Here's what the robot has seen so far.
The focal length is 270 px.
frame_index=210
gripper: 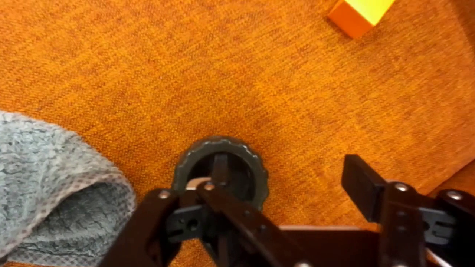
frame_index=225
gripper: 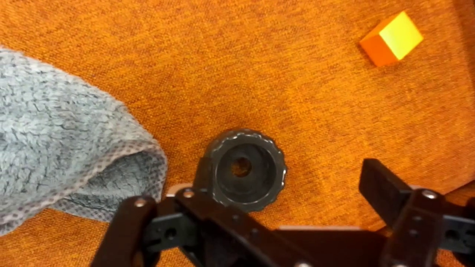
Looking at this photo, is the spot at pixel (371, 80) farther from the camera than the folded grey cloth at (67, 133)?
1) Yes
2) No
1

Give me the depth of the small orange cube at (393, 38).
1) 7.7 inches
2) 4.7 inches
1

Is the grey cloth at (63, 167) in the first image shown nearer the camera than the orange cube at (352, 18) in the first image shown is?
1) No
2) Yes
2

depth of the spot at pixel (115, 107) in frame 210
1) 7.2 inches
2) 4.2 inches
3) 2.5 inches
1

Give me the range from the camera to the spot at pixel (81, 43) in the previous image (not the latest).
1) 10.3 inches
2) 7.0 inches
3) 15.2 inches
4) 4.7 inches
2

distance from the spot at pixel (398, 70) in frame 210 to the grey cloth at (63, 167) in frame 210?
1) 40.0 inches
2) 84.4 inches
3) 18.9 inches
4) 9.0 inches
4

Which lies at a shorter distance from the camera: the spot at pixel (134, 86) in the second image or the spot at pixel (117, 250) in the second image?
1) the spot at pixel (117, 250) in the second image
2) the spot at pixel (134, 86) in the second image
1

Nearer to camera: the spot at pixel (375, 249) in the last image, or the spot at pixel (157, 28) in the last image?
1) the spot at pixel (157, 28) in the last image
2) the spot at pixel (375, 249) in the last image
2

